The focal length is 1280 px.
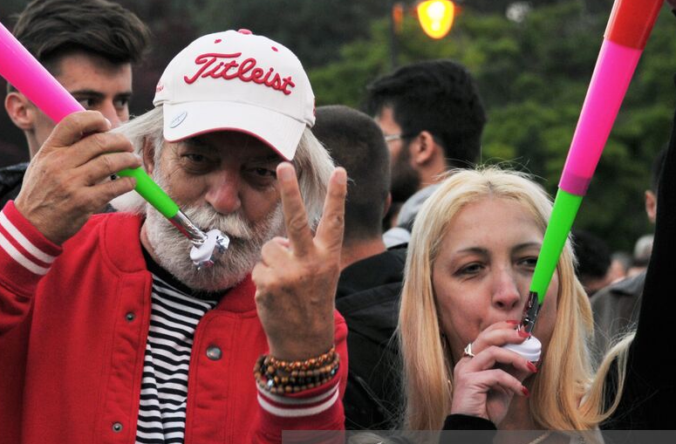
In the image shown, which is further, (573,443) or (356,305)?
(356,305)

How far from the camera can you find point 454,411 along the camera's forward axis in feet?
8.60

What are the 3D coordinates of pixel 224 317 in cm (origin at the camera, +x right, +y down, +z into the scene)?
(-23, 20, 262)

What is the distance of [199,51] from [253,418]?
2.68 ft

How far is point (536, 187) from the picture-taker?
10.1ft

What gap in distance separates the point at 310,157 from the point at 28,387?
31.9 inches

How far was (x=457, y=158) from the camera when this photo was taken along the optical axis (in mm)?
5231

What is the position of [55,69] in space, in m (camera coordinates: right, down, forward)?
(-0.96, -0.52, 4.27)

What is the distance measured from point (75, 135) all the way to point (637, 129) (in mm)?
31015

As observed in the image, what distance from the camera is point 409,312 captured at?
2.92 m

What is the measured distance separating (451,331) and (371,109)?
2.58m

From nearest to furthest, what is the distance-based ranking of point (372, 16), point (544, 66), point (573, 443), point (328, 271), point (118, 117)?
point (328, 271), point (573, 443), point (118, 117), point (544, 66), point (372, 16)

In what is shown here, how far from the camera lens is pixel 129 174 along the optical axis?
2.49 m

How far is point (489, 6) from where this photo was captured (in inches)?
1769

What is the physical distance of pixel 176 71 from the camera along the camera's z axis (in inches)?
109

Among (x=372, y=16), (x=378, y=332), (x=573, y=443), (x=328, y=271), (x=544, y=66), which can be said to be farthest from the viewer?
(x=372, y=16)

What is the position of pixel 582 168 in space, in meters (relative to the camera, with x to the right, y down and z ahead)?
(0.48, -0.11, 2.57)

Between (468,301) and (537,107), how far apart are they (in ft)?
99.7

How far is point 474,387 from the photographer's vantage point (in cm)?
258

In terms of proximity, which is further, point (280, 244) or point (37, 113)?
point (37, 113)

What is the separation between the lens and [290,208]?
232 centimetres

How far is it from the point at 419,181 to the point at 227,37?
8.14 feet

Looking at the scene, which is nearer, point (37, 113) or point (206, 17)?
point (37, 113)
